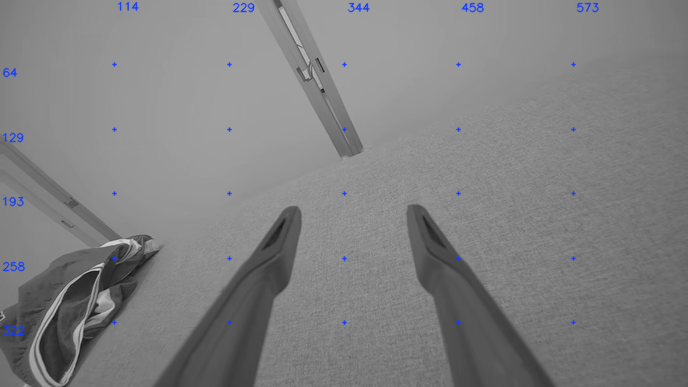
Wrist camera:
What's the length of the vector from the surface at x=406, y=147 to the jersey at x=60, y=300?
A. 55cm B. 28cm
A
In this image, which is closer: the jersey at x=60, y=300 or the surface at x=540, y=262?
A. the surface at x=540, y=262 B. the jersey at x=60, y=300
A
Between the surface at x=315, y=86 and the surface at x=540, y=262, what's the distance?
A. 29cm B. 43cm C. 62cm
C
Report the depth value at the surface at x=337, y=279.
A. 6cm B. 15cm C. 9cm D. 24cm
D
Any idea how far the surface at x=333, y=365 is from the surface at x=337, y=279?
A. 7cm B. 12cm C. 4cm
A
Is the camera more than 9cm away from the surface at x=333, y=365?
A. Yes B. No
A
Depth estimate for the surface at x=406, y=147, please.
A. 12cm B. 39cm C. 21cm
B
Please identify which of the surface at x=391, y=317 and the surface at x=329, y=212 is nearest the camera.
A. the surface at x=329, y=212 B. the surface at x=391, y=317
B
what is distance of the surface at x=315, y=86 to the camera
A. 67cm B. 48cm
A
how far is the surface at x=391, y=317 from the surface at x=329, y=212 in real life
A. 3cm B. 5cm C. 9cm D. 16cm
D
